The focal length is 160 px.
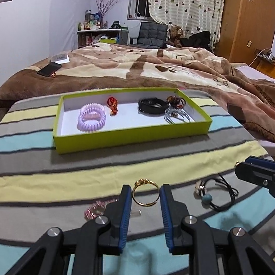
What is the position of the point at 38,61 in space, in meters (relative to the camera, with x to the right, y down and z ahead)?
(-1.179, -0.924, 1.474)

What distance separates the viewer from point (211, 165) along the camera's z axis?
0.229 m

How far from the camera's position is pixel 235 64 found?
5.049 ft

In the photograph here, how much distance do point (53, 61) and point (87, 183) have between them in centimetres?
91.3

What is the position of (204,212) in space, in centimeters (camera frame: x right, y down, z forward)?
(8.1, 9.1, 16.6)

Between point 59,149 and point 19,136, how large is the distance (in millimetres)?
116

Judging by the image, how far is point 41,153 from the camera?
0.725 ft

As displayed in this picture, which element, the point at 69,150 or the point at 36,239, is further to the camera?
the point at 69,150

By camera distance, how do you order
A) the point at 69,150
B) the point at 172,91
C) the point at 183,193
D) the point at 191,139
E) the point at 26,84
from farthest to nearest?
the point at 26,84 > the point at 172,91 > the point at 191,139 > the point at 69,150 > the point at 183,193

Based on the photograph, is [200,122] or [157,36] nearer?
[200,122]

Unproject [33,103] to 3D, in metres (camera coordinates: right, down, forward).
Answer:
(-0.270, -0.092, 0.346)

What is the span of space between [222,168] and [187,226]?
0.640 ft

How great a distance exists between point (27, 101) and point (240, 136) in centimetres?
53.8

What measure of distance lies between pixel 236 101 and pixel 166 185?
29.45 inches

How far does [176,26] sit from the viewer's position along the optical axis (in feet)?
6.524

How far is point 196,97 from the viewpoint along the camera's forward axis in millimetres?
443

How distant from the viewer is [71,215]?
0.499 ft

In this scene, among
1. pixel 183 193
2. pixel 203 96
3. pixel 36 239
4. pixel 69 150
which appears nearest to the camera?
pixel 36 239

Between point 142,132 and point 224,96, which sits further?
point 224,96

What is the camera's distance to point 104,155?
0.755 feet

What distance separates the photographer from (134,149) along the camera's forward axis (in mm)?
246

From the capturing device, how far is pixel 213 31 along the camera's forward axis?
1.916 metres

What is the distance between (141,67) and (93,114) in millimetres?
656
